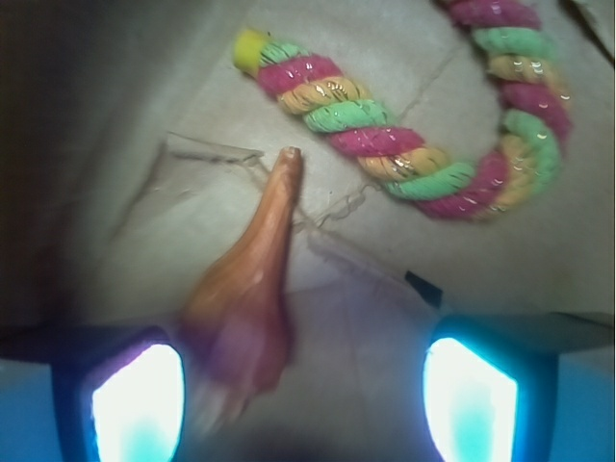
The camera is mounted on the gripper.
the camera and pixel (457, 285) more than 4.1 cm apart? yep
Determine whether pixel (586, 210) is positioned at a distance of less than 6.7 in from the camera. yep
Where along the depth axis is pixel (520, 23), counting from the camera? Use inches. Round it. 3 in
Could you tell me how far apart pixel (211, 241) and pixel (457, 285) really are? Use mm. 80 mm
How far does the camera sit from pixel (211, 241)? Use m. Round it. 0.10 m
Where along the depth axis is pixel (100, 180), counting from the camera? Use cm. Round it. 10 cm
